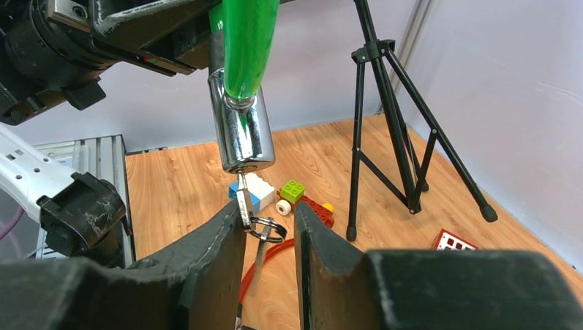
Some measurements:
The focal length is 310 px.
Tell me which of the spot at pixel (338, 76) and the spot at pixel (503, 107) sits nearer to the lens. the spot at pixel (503, 107)
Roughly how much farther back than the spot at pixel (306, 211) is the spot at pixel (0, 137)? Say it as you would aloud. twenty-three centimetres
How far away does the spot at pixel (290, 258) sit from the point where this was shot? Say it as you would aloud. fifty-one centimetres
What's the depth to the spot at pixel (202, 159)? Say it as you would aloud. sixty-six centimetres
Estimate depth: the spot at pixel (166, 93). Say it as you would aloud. sixty-six centimetres
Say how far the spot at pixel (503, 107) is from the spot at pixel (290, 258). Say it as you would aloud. fifty-three centimetres
